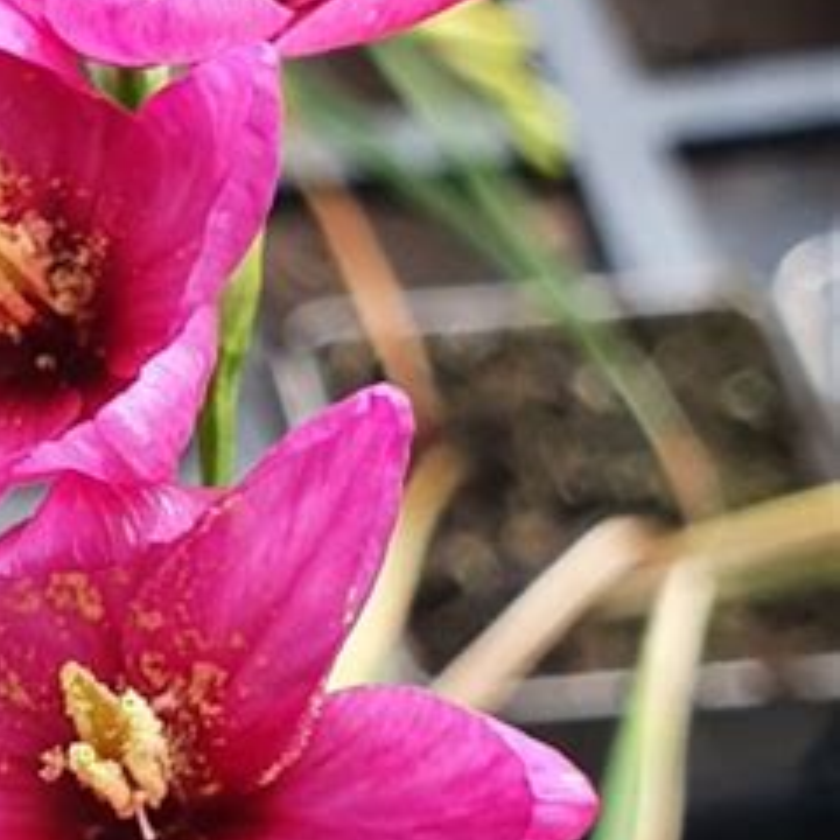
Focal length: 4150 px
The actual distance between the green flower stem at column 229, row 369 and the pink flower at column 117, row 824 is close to three centimetres.
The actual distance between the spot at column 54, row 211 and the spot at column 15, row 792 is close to three centimetres.
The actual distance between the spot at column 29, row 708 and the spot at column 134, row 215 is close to three centimetres.
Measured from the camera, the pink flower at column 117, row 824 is twenty-three centimetres away.
